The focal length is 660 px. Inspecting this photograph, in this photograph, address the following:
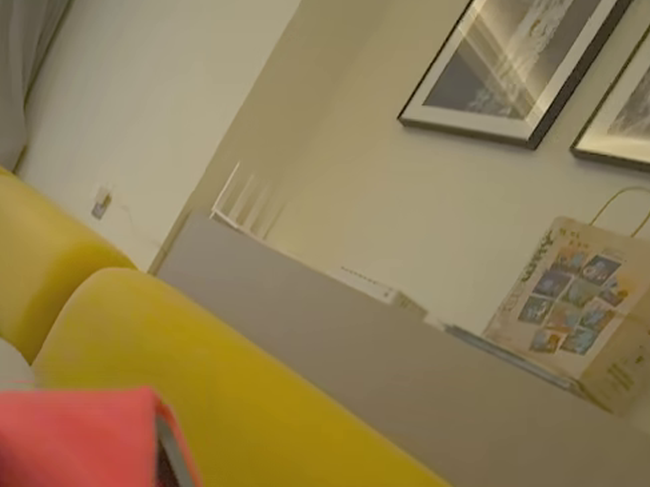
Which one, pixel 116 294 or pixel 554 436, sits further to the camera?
pixel 116 294

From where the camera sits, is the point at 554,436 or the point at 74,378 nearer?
the point at 554,436

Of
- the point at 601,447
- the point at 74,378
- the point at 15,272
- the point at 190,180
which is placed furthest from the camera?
the point at 190,180

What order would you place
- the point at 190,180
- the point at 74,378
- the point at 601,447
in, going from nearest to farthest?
the point at 601,447
the point at 74,378
the point at 190,180

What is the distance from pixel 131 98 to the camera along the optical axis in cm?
250.2

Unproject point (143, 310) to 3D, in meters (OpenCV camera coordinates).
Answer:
(-0.373, 0.138, 1.369)

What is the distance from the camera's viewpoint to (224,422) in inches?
40.78

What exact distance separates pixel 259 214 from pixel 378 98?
47.0cm

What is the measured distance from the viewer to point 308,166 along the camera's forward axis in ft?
7.08

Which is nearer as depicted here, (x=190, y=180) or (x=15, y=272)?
(x=15, y=272)

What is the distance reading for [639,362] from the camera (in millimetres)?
1262

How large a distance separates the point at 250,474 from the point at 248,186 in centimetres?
125.9

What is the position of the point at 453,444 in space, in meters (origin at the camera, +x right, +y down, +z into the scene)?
(0.203, 0.331, 1.159)

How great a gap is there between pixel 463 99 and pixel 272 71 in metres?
0.53

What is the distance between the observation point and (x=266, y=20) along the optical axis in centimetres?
214.1

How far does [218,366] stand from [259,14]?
54.81 inches

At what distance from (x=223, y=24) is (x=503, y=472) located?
173.4cm

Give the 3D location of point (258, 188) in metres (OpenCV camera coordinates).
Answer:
(-0.208, -0.170, 2.143)

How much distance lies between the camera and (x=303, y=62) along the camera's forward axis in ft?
7.00

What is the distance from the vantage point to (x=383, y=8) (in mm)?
2269

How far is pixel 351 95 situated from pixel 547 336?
1.12 meters

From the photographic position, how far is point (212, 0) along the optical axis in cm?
241.6

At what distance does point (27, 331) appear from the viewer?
158.9 centimetres
